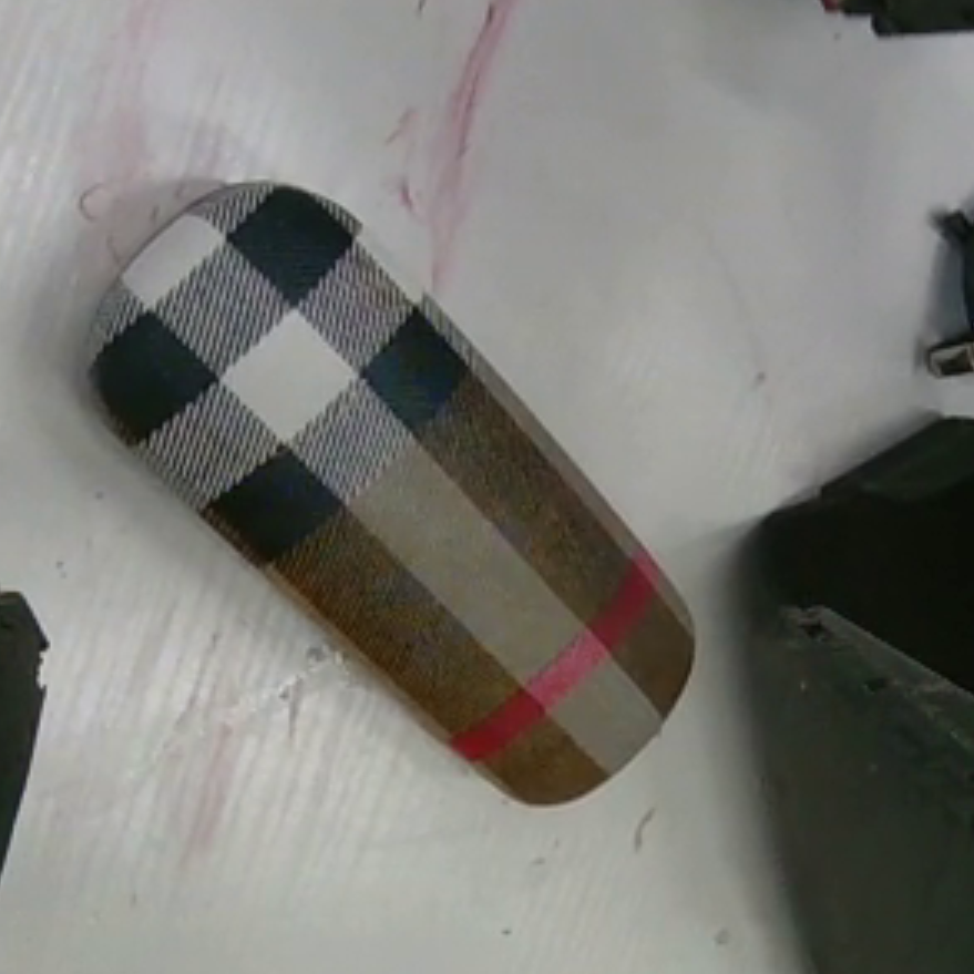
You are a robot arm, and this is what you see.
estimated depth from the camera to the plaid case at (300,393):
9 inches
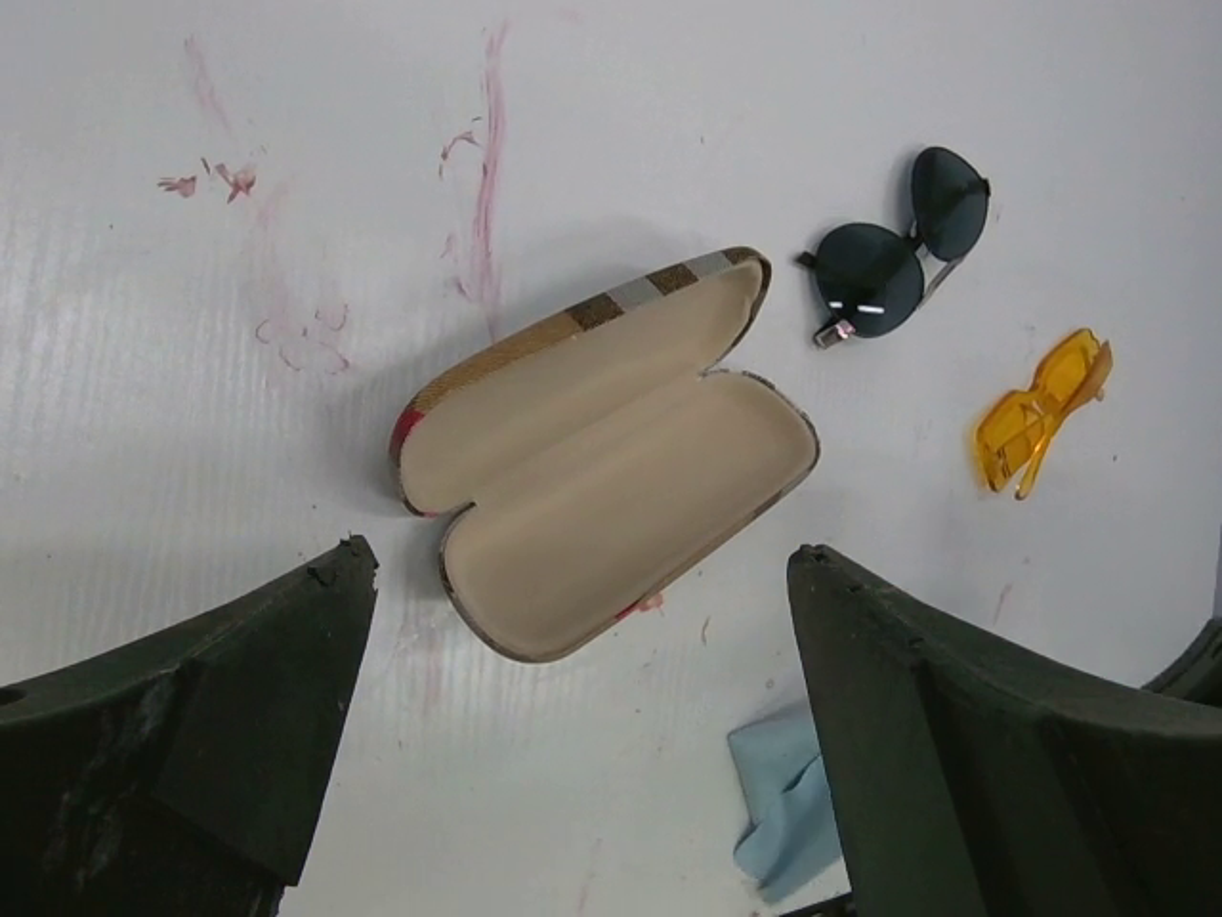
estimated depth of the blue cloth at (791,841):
14 inches
